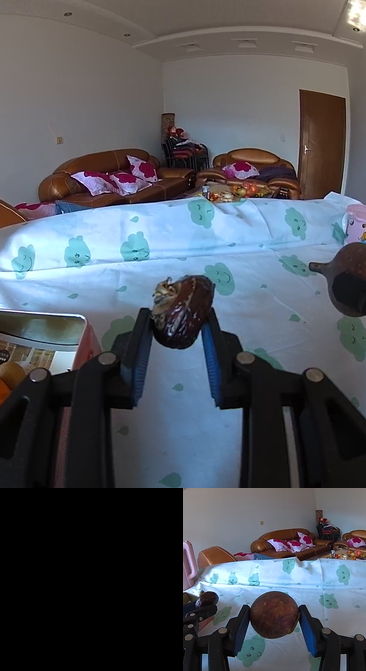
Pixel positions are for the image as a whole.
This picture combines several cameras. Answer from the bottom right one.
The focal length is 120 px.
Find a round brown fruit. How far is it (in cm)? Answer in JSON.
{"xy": [274, 615], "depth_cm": 9.8}
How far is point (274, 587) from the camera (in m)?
0.361
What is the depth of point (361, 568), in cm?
29.5
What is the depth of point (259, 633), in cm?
10.3
